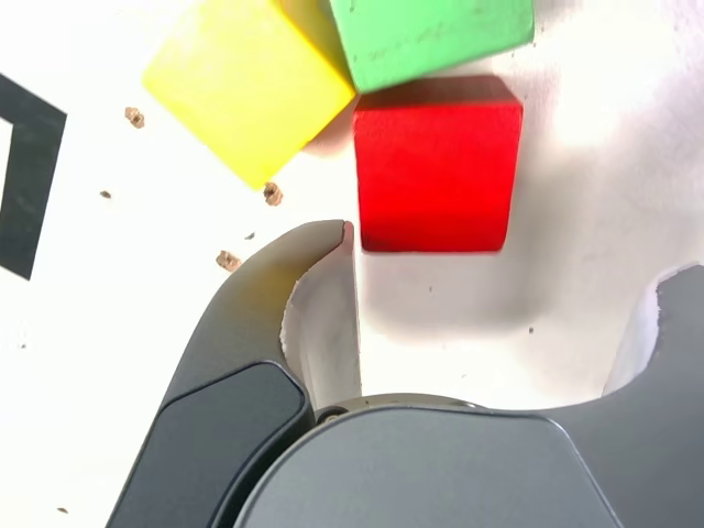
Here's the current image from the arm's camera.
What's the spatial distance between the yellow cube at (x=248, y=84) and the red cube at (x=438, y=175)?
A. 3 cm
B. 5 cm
B. 5 cm
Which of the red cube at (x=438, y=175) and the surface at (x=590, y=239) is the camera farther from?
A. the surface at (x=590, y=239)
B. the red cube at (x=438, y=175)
A. the surface at (x=590, y=239)
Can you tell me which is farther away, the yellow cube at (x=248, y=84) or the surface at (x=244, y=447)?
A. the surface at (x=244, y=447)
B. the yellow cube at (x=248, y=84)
B. the yellow cube at (x=248, y=84)
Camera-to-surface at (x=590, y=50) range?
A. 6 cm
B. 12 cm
B. 12 cm
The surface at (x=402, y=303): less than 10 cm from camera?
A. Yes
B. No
B. No
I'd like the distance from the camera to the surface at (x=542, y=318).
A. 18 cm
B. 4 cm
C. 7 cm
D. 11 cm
A. 18 cm
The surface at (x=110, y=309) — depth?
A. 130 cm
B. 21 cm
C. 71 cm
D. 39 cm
B. 21 cm
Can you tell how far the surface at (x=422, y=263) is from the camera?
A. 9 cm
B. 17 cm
B. 17 cm
